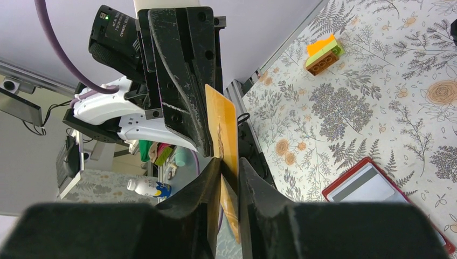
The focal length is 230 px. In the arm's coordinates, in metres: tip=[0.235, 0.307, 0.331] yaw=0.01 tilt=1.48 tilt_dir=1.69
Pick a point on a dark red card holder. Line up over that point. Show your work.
Dark red card holder: at (326, 191)
Where the gripper would land: (406, 222)
Offset right in the picture ≈ -0.105 m
Offset up in the picture ≈ 0.068 m
Picture right, in the arm's axes = (cos(yaw), sin(yaw)) = (cos(0.01), sin(0.01)) = (1.000, 0.010)
Picture up, in the arm's axes = (-sin(yaw), cos(yaw)) = (-0.010, 1.000)
Move = offset right × picture right + offset up × picture up = -0.105 × (1.000, 0.010) + 0.068 × (-0.010, 1.000) = (-0.106, 0.067) m
Goal = tip + move = (0.235, 0.307) + (-0.106, 0.067) = (0.129, 0.374) m
Length of the move = √((-0.106)² + 0.067²) = 0.125 m
Lined up before the move (within 0.02 m)? 0.125 ≥ 0.02, so no
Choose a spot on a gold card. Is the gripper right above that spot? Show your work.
Gold card: at (222, 122)
Where the gripper would land: (406, 222)
Offset right in the picture ≈ 0.024 m (measured parallel to the ground, though from here the point appears left of the landing spot)
Offset up in the picture ≈ 0.007 m
Picture right, in the arm's axes = (cos(yaw), sin(yaw)) = (cos(0.01), sin(0.01)) = (1.000, 0.010)
Picture up, in the arm's axes = (-sin(yaw), cos(yaw)) = (-0.010, 1.000)
Move = offset right × picture right + offset up × picture up = 0.024 × (1.000, 0.010) + 0.007 × (-0.010, 1.000) = (0.024, 0.007) m
Goal = tip + move = (0.235, 0.307) + (0.024, 0.007) = (0.259, 0.314) m
Length of the move = √(0.024² + 0.007²) = 0.025 m
Lined up (within 0.02 m)? 0.025 ≥ 0.02, so no
